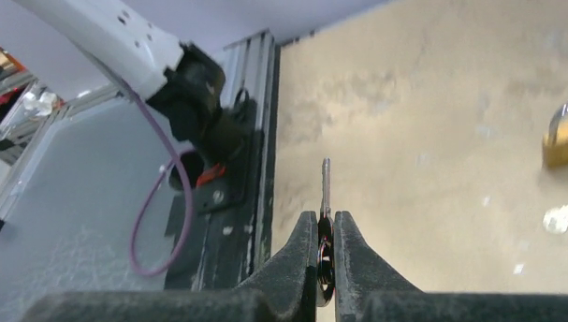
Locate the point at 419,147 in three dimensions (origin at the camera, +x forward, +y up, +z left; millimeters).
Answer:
(433, 15, -149)

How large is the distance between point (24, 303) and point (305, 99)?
47.5 centimetres

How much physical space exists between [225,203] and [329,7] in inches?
16.56

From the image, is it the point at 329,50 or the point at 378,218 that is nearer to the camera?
the point at 378,218

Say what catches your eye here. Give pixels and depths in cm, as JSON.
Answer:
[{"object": "silver key", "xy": [566, 212], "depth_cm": 31.2}]

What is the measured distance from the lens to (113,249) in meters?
0.567

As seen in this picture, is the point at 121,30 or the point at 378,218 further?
the point at 121,30

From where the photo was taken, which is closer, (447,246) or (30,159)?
(447,246)

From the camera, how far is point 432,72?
498 millimetres

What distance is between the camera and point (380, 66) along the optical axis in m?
0.556

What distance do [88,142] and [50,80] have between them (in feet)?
1.191

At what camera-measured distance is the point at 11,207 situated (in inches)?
31.08

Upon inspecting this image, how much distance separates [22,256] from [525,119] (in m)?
0.724

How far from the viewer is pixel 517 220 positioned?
32.9cm

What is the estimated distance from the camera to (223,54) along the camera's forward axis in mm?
794

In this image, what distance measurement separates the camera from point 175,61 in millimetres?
466

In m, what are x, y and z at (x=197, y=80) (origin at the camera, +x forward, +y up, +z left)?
(0.478, 0.091, 0.096)

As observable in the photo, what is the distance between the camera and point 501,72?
1.454 feet
